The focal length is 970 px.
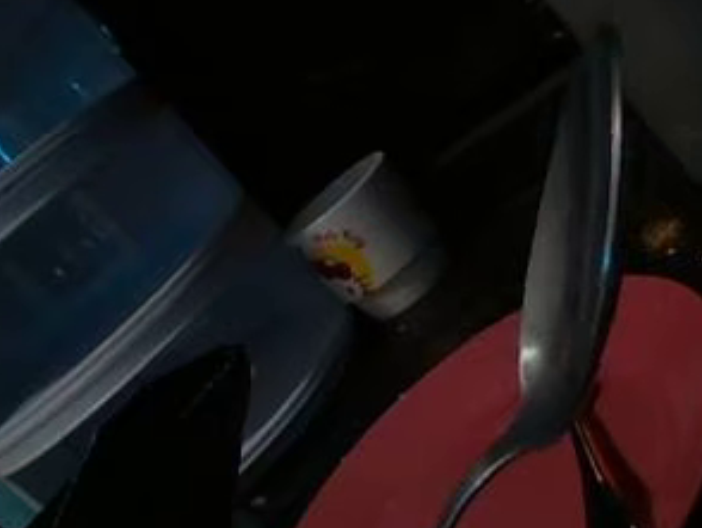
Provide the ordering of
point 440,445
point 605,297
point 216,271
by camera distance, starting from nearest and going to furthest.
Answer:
point 605,297
point 440,445
point 216,271

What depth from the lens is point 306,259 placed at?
1.983 ft

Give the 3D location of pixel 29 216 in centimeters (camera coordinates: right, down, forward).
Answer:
(-17.5, -2.7, 54.7)

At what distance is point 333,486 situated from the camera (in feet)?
1.407

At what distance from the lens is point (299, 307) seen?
1.960 ft

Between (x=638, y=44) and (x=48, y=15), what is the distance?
0.359 metres

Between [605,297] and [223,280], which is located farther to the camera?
[223,280]

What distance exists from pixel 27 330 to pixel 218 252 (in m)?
0.116

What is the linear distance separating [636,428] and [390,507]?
0.129 m

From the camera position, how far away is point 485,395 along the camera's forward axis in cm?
40.9

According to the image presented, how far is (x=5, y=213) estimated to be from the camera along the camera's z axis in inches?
21.39

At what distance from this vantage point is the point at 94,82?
0.586 metres

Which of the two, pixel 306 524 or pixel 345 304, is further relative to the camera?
pixel 345 304

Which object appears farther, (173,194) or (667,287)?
(173,194)

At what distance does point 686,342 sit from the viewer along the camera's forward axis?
0.312 m

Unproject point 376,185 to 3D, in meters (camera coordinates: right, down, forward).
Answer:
(0.016, -0.048, 0.577)

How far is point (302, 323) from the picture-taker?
0.592m

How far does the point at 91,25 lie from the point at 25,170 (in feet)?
0.355

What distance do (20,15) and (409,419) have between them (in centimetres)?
33.1

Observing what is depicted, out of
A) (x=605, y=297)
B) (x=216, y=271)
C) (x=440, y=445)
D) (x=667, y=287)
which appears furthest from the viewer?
(x=216, y=271)

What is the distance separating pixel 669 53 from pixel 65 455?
39.9 centimetres

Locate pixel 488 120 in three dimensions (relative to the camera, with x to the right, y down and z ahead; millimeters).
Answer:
(87, -90, 591)

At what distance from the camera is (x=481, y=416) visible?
0.406m
